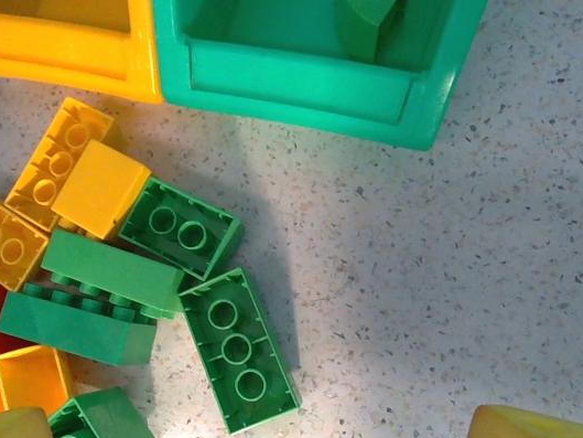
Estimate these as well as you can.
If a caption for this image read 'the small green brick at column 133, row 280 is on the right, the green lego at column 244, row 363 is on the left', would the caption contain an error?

Yes.

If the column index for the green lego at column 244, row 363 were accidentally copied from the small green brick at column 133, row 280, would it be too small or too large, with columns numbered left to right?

Too small.

